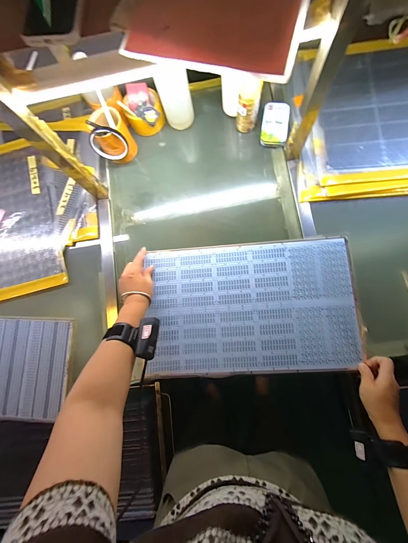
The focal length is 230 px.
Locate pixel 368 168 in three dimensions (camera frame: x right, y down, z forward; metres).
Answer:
(0.396, -0.249, 0.556)

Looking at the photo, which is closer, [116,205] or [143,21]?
[143,21]

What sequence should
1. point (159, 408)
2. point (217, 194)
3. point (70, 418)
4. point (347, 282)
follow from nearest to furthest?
point (70, 418) < point (347, 282) < point (217, 194) < point (159, 408)

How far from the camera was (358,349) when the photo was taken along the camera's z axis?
504mm

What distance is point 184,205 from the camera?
58.9 cm

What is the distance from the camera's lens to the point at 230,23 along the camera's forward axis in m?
0.305

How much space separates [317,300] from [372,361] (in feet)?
0.534

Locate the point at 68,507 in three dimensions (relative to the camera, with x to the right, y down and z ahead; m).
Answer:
(-0.113, 0.197, 0.195)

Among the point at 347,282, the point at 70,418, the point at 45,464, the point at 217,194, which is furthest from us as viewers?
the point at 217,194

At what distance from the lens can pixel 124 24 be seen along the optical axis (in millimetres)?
307

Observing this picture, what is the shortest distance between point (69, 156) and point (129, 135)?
0.187 metres

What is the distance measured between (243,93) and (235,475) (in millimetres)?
762

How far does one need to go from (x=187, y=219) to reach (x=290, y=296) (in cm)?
31.0

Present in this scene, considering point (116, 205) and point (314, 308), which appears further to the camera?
point (116, 205)

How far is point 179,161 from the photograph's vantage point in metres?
0.649

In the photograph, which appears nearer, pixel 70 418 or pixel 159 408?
pixel 70 418

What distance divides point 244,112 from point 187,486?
0.784m

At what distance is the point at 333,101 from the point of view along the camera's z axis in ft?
2.028

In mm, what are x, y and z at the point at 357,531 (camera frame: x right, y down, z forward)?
(151, 256, 227)

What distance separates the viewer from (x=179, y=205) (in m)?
0.592

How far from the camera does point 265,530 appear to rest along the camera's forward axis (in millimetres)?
213

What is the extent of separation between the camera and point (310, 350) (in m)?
0.512

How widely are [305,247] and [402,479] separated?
434 mm
